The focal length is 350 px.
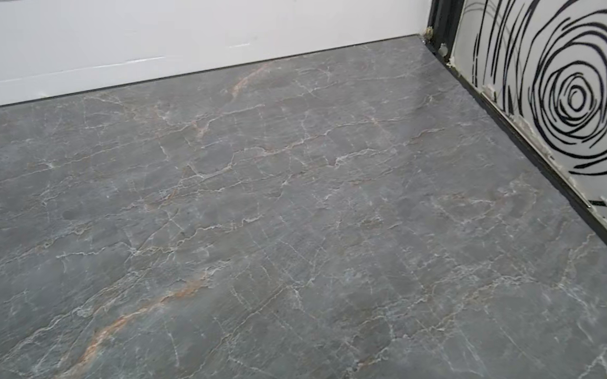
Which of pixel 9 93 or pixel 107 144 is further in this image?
pixel 9 93

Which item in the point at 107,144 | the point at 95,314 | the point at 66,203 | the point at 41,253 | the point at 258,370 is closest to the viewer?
the point at 258,370

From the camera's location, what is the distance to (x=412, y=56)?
42.1cm

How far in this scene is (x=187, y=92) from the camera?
402 millimetres

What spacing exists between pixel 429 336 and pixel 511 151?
184mm

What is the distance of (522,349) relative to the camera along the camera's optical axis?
0.192 meters

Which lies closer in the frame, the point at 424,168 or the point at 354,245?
the point at 354,245

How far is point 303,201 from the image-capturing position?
281mm

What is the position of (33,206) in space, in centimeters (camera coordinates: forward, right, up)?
(29.9, -22.3, -1.4)

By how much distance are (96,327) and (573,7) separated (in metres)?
0.439

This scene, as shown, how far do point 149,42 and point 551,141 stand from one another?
0.454 m

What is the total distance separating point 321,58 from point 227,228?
0.251 metres

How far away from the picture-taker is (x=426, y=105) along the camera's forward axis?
35.6 cm

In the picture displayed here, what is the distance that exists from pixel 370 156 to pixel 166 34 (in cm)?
28.8

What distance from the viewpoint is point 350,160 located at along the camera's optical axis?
0.309 m

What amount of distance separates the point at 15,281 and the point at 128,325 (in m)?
0.098

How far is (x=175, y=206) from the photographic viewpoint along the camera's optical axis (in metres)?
0.288

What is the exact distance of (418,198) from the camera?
275 millimetres

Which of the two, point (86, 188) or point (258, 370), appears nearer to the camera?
point (258, 370)

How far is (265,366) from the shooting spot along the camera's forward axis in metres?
0.197

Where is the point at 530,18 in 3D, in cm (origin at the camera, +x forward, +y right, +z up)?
(35.8, 22.6, 15.7)

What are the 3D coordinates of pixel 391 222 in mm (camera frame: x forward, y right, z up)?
(261, 66, -24)

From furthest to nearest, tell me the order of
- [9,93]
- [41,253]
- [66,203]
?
[9,93], [66,203], [41,253]
